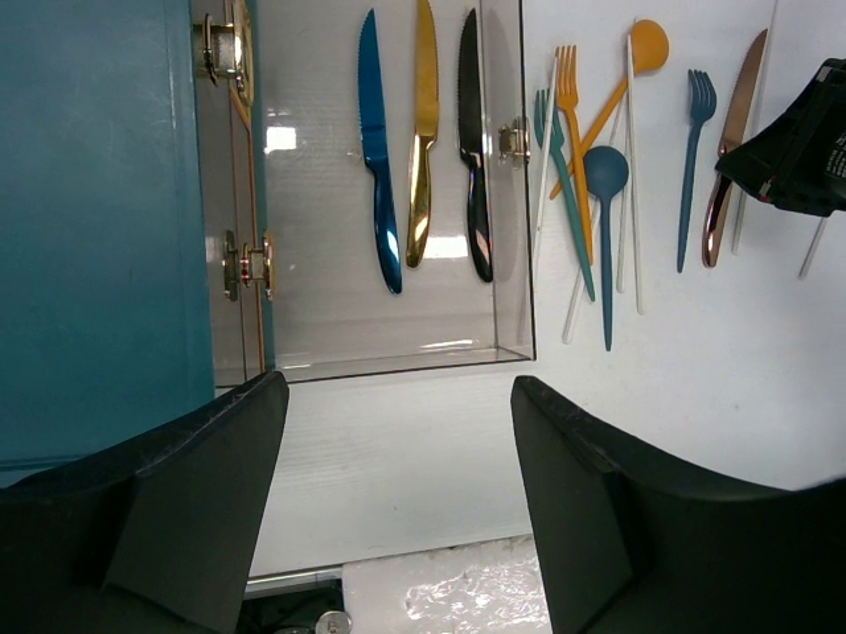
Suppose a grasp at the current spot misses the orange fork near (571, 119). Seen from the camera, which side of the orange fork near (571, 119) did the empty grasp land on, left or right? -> left
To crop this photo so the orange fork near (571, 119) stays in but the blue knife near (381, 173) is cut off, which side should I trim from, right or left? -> left
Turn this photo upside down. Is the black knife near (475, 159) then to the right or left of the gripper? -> left
